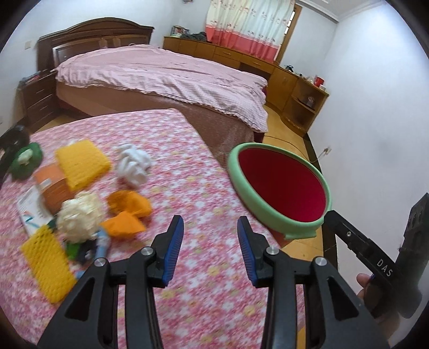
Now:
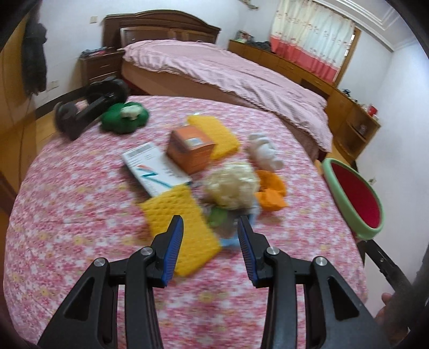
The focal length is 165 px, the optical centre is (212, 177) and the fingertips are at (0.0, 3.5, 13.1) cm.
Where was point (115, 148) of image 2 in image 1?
[19, 195]
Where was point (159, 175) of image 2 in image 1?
[34, 218]
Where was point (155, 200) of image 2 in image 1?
[27, 242]
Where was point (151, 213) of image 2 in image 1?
[26, 253]
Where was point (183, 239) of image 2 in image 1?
[48, 273]
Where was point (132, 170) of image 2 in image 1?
[21, 217]
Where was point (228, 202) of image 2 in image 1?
[69, 238]
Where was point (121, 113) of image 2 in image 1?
[18, 161]
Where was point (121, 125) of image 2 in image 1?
[21, 171]
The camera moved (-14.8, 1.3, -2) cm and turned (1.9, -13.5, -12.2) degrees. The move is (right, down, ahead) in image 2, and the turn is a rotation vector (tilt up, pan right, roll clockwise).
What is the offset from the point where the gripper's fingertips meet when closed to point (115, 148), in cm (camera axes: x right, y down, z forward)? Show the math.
Match in image 1: (19, 195)
Lens distortion: too large to triangulate
Depth: about 22.2 cm
Right of the camera: about -15.0 cm
Down from the camera: about -4.5 cm
Offset = (right, down, depth) - fingertips = (-15.0, -4.5, 22.2) - (0.0, 3.5, 13.1) = (-15.0, -8.0, 9.1) cm
If I closed now, would that point be between the fingertips? no
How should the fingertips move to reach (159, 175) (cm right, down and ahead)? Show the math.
Match in image 1: (34, 218)
Lens distortion: too large to triangulate
Depth: about 18.5 cm
Right of the camera: about -6.2 cm
Down from the camera: about -0.3 cm
Offset = (right, down, depth) - fingertips = (-6.2, -0.3, 18.5) - (0.0, 3.5, 13.1) = (-6.2, -3.8, 5.4) cm
If I closed now, would that point be between the fingertips? no
